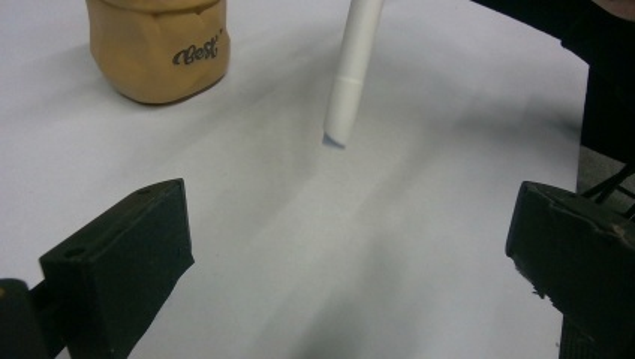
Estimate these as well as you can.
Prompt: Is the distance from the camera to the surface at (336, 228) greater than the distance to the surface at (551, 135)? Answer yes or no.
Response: No.

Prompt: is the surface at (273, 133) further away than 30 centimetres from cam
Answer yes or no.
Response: No.

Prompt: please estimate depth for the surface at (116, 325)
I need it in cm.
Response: Around 6.1 centimetres.

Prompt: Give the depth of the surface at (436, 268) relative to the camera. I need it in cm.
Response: Around 17.1 centimetres.

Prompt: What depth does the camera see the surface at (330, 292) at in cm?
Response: Around 15.3 centimetres.

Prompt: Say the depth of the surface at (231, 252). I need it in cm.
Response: Around 15.6 centimetres.

